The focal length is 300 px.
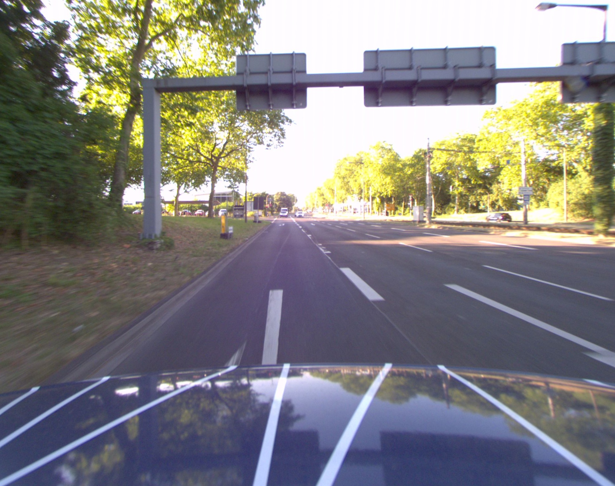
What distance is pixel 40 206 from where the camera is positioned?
6371 millimetres

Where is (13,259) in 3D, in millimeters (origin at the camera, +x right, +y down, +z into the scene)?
(-6114, 337, 5852)

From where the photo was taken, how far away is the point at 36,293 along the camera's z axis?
506 centimetres

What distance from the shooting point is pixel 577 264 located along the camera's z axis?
8.42 m

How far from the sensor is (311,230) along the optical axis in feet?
74.7

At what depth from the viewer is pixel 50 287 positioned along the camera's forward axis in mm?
5353

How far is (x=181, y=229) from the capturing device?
15335 millimetres

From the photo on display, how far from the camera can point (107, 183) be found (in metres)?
9.76

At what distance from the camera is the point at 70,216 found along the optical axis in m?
7.24

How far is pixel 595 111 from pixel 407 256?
11464mm

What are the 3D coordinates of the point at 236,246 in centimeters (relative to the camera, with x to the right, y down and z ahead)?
(-317, 9, 1302)

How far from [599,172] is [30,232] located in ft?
65.8

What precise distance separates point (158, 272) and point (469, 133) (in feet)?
245

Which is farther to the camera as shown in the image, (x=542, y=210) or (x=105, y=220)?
(x=542, y=210)

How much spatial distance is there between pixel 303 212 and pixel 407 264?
68.5 m

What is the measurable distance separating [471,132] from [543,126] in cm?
2390

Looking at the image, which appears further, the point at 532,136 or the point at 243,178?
the point at 532,136

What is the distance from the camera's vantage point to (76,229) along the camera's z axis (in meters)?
7.24

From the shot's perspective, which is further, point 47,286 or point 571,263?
point 571,263

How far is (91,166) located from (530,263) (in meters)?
13.0

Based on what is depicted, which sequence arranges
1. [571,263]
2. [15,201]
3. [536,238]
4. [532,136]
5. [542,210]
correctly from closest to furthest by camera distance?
1. [15,201]
2. [571,263]
3. [536,238]
4. [532,136]
5. [542,210]

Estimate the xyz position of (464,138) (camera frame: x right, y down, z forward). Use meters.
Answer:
(34.69, -23.51, 67.78)

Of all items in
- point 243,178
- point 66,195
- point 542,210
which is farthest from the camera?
point 542,210
